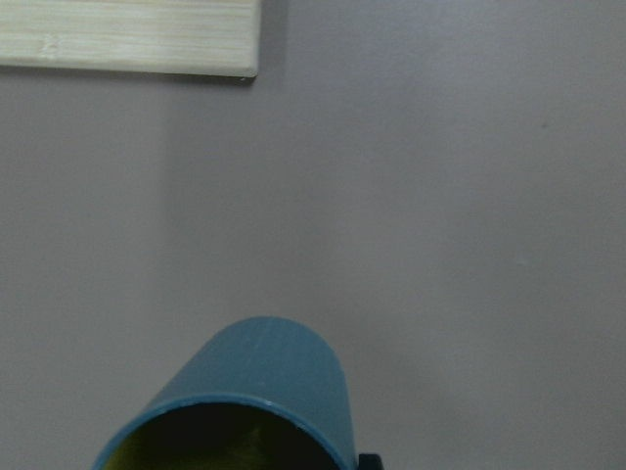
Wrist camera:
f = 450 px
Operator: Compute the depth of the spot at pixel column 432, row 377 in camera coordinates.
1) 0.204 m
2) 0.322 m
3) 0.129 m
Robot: 2)
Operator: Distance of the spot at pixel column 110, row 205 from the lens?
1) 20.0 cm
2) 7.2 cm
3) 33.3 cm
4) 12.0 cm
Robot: 3)
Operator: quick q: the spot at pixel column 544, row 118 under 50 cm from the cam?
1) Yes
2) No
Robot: 1)
